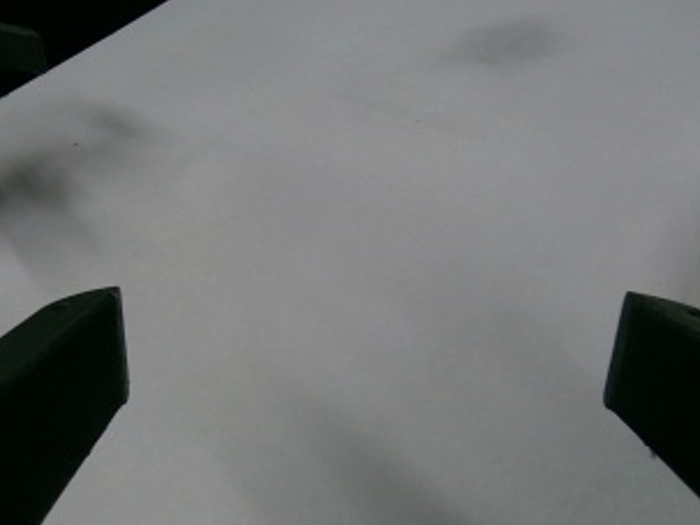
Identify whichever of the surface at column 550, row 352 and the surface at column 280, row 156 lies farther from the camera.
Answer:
surface at column 280, row 156
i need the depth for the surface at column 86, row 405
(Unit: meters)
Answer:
0.077
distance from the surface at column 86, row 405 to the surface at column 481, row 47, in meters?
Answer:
0.307
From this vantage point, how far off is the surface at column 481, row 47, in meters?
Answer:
0.313
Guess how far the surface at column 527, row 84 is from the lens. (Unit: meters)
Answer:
0.278
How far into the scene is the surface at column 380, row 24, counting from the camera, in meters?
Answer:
0.369
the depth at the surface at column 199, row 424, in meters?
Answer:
0.191
